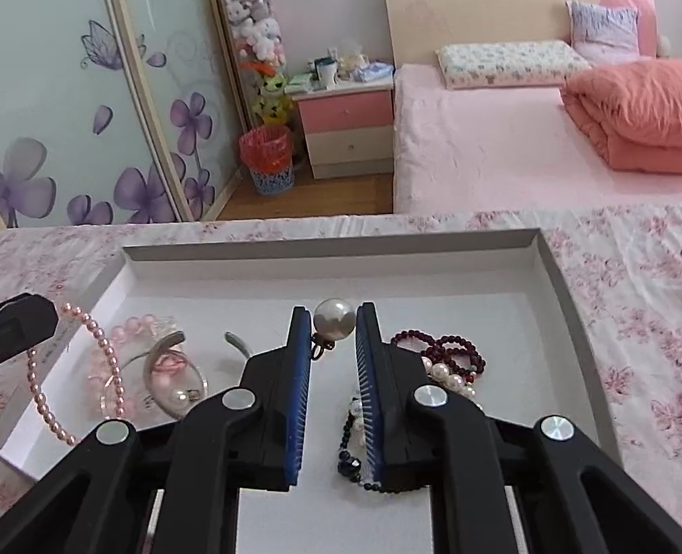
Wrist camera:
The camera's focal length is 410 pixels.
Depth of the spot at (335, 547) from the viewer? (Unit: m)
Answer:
0.16
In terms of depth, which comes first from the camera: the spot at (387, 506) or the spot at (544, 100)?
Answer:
spot at (387, 506)
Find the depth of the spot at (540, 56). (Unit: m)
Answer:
1.44
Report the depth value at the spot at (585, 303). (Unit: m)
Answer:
0.24
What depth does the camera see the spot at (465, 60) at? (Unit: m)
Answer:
1.50
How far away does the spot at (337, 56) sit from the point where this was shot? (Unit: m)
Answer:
1.91
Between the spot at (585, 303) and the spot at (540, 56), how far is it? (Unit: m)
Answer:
1.68
